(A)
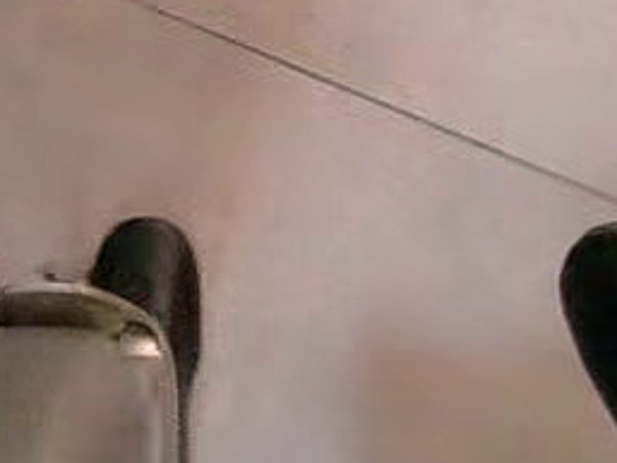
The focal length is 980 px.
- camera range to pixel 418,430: 64 cm
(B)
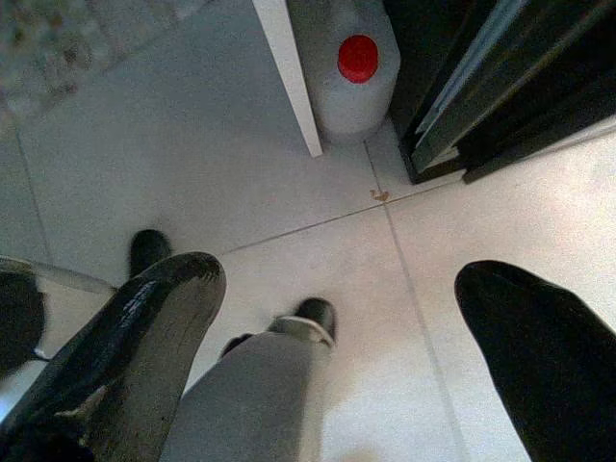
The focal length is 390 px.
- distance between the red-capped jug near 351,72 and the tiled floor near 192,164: 33 cm
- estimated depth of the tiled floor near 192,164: 63 cm
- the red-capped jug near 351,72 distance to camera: 41 cm
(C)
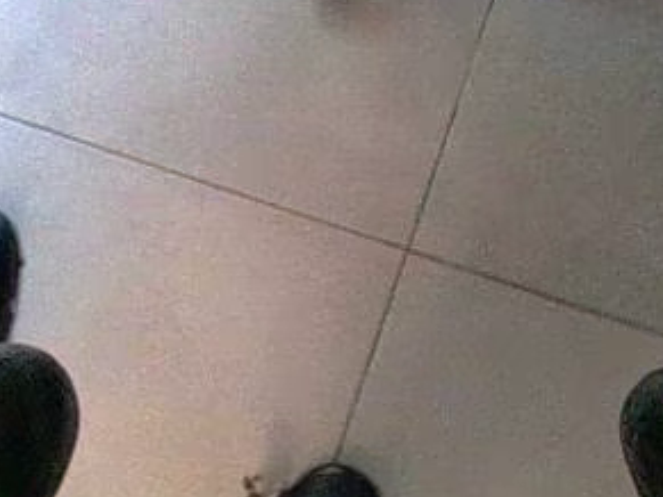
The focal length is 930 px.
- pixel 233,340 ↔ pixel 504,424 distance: 19 cm
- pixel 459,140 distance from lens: 61 cm
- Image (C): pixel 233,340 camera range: 62 cm
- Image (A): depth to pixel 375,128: 62 cm
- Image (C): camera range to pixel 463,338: 60 cm
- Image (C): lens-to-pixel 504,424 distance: 60 cm
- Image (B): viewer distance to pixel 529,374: 7 cm
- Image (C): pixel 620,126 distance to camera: 60 cm
